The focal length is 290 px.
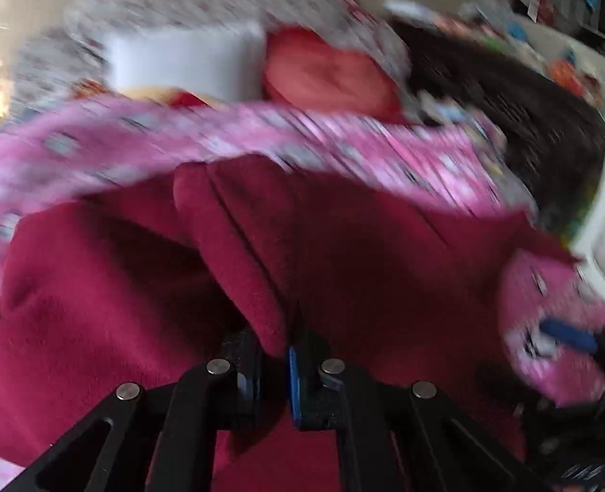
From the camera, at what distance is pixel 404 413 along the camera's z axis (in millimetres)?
67

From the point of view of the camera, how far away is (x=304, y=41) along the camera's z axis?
69.9cm

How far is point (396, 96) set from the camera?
2.435 feet

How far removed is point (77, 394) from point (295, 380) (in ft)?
0.36

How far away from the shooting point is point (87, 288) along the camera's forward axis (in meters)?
0.12

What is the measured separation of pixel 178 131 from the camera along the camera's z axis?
13.10 inches

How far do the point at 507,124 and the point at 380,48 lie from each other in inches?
19.83

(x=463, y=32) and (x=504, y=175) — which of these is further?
(x=463, y=32)

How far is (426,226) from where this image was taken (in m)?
0.28

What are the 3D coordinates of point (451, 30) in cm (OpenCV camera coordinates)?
(65.2, -87.7, 86.7)

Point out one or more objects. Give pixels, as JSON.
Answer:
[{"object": "sleeve", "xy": [239, 253]}]

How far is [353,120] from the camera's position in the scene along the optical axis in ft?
1.50

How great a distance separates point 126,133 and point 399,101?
2.458ft

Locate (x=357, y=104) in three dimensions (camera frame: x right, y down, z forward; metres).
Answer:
(0.149, -0.360, 0.685)

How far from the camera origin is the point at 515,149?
75.2 cm

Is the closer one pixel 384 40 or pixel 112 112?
pixel 112 112

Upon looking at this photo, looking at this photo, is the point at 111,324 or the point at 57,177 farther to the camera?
the point at 57,177

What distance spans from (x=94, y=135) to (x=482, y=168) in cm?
67.7
